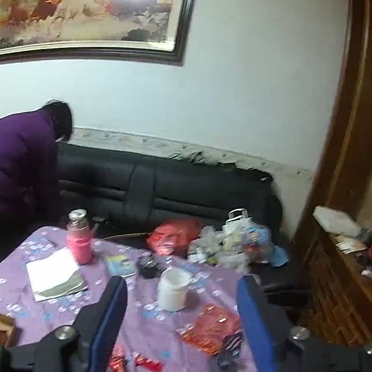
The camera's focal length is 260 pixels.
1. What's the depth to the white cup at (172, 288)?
27.9 inches
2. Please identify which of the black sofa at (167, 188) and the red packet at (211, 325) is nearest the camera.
The red packet
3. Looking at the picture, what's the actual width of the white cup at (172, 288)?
3.5 inches
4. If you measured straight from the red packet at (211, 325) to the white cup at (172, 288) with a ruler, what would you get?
6.3 inches
